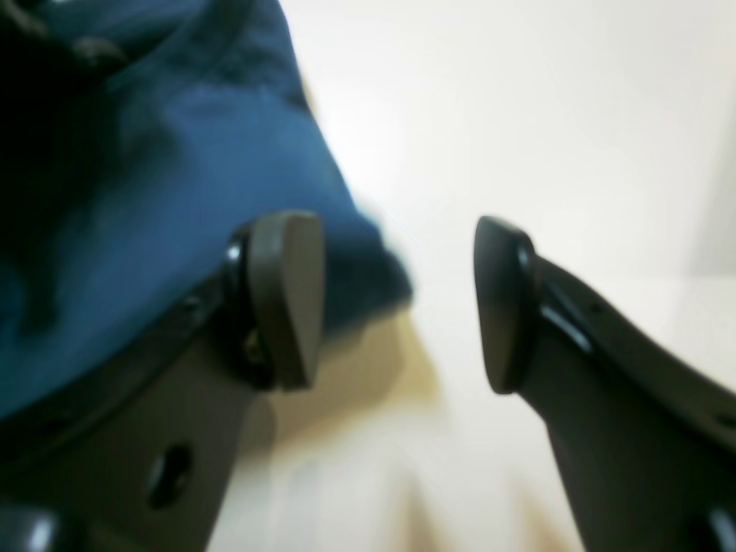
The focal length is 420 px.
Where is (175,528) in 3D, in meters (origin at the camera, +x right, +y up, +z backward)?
(-0.031, -0.041, -0.070)

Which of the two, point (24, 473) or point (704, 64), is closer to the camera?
point (24, 473)

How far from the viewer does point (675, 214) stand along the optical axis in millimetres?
242

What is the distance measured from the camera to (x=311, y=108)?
0.239 m

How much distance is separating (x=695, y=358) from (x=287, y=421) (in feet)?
0.717

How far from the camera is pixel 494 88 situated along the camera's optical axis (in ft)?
0.837

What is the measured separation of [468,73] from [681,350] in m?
0.203

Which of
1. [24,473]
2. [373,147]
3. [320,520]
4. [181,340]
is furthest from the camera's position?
[373,147]

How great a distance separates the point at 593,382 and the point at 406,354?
0.142 meters

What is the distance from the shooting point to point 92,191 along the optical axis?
0.188m

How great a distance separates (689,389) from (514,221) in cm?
18.5

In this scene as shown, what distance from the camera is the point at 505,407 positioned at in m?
0.202

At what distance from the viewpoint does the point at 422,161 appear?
9.30 inches

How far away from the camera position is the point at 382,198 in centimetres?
22.8

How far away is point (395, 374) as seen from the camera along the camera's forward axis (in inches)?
7.94

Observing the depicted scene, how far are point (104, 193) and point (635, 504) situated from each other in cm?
21.0

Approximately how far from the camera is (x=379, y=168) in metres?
0.233

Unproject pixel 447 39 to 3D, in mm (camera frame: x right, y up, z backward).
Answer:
(51, 150, -262)

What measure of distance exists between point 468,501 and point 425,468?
24 mm

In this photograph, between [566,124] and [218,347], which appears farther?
[566,124]

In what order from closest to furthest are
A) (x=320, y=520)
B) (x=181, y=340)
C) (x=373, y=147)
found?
(x=181, y=340)
(x=320, y=520)
(x=373, y=147)

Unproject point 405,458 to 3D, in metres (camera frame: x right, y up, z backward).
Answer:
(0.018, -0.084, -0.192)

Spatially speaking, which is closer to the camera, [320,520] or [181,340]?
[181,340]
